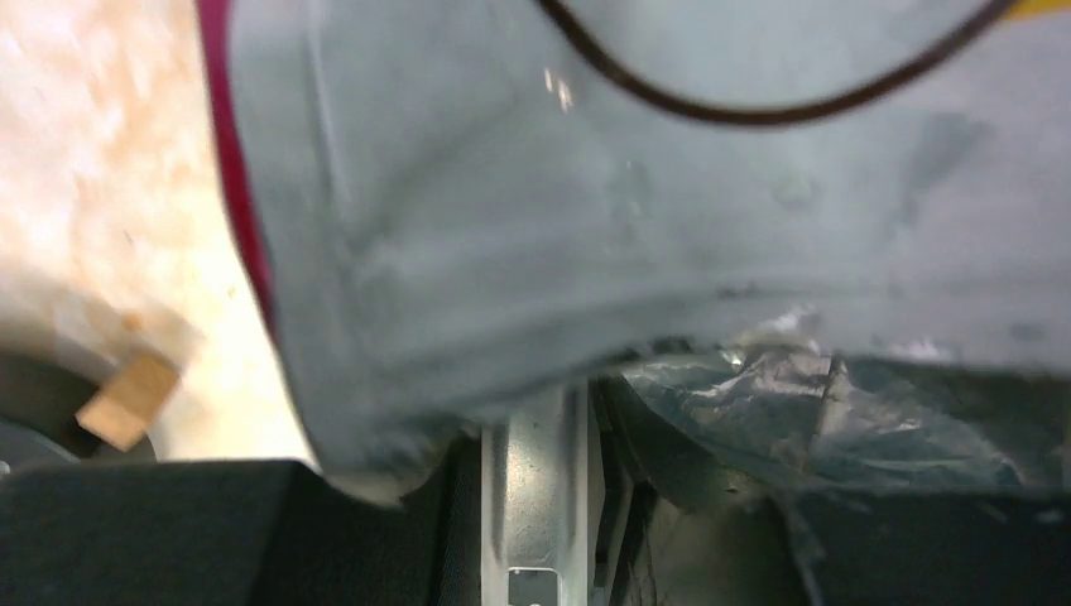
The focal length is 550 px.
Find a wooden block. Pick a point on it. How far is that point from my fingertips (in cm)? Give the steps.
Where the fingertips would meet: pixel (544, 374), depth: about 14.9 cm
Wooden block: pixel (120, 410), depth: about 21.7 cm
Forward = object depth - fingertip depth = 21.7 - 14.9 = 6.8 cm
Right of the fingertips: about -17.1 cm
Down from the fingertips: about 2.4 cm
Total distance = sqrt(forward^2 + right^2 + down^2) = sqrt(6.8^2 + (-17.1)^2 + 2.4^2) = 18.6 cm
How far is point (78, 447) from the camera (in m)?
0.212
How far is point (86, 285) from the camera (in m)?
0.236
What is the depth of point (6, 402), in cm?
20.3
